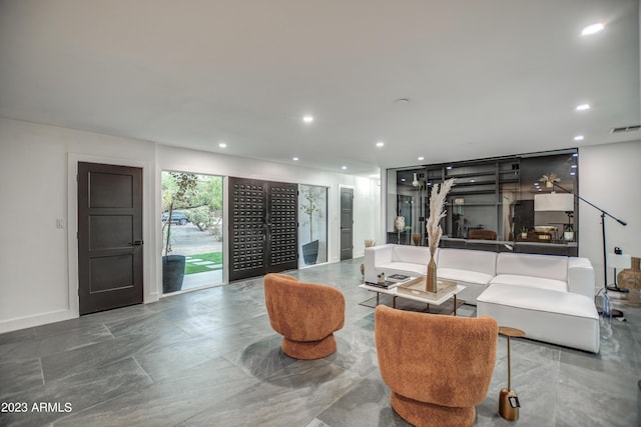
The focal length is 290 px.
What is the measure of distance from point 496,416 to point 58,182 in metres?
5.23

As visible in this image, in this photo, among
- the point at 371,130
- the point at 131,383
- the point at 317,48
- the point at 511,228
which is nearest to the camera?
the point at 317,48

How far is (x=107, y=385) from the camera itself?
2.35 meters

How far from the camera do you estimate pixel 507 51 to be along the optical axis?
6.61 ft

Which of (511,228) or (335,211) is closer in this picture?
(511,228)

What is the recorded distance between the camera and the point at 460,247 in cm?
623

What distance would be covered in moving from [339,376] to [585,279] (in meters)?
3.29

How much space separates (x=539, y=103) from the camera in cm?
296

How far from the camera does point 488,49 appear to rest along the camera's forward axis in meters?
1.99

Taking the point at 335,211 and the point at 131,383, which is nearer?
the point at 131,383

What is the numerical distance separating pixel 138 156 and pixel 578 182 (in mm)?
7269

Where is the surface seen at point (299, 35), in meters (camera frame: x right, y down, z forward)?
(-0.13, -1.14, 1.85)

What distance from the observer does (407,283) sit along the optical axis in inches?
149

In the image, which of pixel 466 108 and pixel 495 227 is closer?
pixel 466 108

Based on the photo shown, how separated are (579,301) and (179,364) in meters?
4.12

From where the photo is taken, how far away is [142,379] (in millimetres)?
2426

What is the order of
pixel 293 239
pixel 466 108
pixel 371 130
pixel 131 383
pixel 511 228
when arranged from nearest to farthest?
pixel 131 383 → pixel 466 108 → pixel 371 130 → pixel 511 228 → pixel 293 239

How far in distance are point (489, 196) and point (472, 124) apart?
3137mm

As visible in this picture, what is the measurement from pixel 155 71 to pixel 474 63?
8.14 feet

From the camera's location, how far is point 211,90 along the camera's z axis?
8.87 ft

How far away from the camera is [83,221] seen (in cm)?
394

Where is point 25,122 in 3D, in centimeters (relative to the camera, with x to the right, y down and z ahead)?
(-359, -111, 354)

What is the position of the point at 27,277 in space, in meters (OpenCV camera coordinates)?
(-3.59, 0.79, 3.56)
